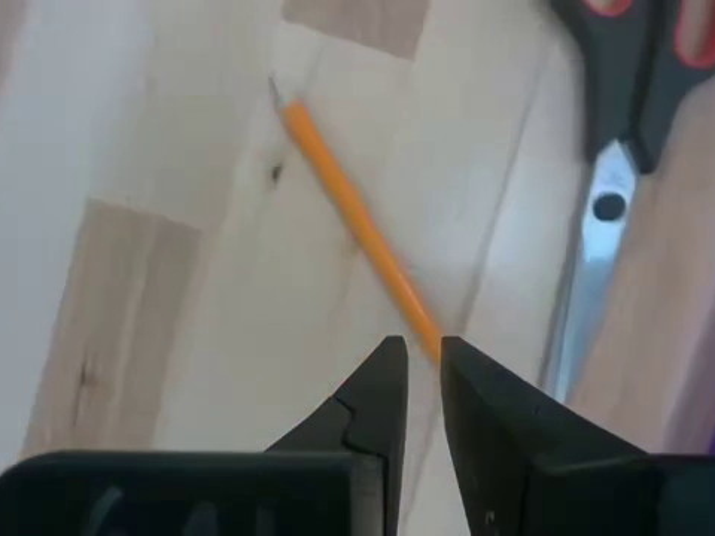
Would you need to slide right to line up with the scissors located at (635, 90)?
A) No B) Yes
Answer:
B) Yes
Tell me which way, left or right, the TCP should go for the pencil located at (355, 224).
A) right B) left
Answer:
B) left
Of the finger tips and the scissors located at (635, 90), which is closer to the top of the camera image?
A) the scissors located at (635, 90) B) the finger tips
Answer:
A) the scissors located at (635, 90)
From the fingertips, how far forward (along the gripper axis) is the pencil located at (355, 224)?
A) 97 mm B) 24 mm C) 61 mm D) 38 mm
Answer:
C) 61 mm
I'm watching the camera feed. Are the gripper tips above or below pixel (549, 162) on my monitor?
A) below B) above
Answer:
A) below
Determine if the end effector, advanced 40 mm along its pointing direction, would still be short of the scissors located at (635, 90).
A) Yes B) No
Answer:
A) Yes
